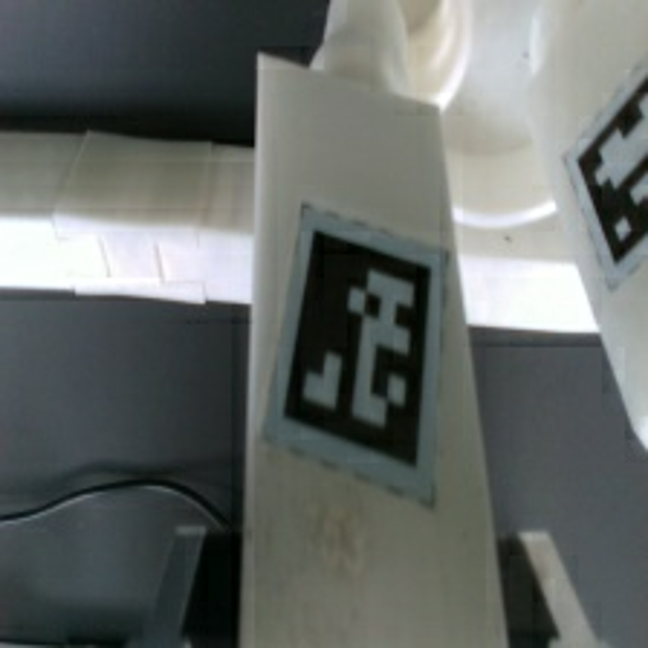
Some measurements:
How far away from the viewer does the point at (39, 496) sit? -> 11.6 in
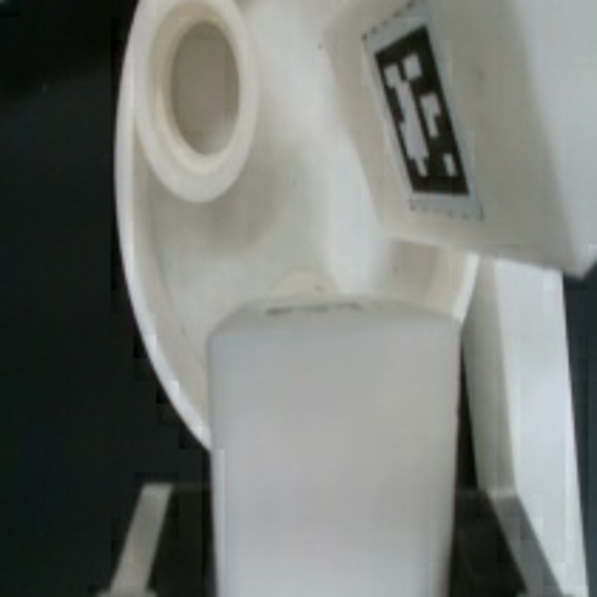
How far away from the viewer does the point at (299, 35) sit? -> 5.4 in
